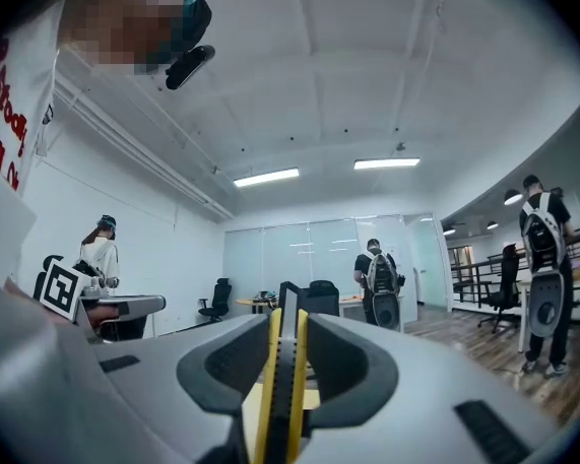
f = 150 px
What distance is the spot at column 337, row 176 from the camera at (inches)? 139.9 in from the camera.
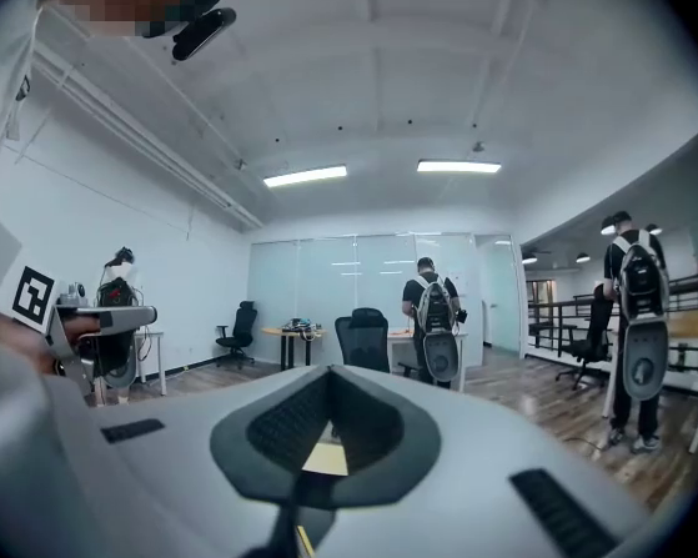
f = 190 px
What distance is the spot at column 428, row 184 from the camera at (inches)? 130.4 in from the camera.
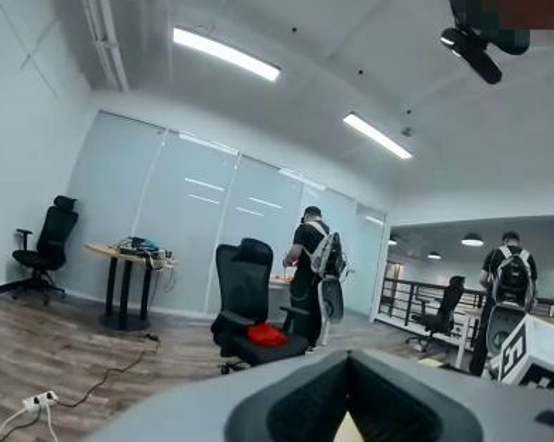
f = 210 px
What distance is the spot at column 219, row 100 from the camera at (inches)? 125.5 in from the camera.
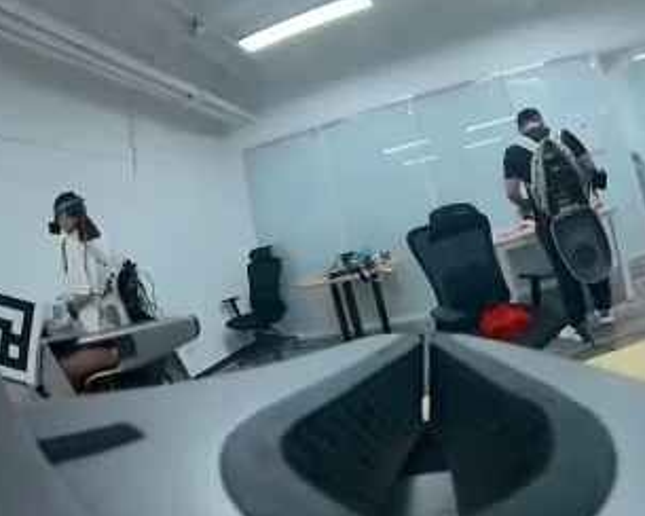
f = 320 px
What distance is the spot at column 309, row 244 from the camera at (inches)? 147.7 in from the camera.
